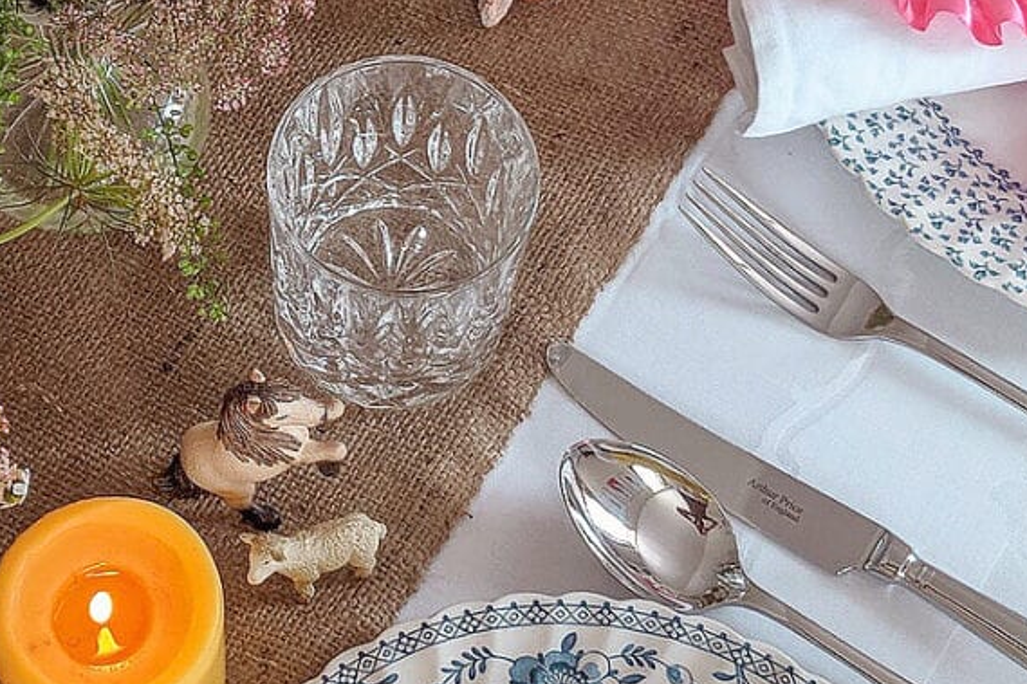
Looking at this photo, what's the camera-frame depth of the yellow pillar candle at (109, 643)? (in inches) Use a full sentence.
The yellow pillar candle at (109, 643) is at a depth of 35.6 in.

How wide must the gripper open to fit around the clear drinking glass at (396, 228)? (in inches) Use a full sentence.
The breadth of the clear drinking glass at (396, 228) is about 3.0 in.

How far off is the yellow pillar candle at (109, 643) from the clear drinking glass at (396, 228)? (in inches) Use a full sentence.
The distance of the clear drinking glass at (396, 228) from the yellow pillar candle at (109, 643) is about 7.1 in.

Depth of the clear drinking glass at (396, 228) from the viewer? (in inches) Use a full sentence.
Relative to the camera, the clear drinking glass at (396, 228) sits at a depth of 40.0 in.

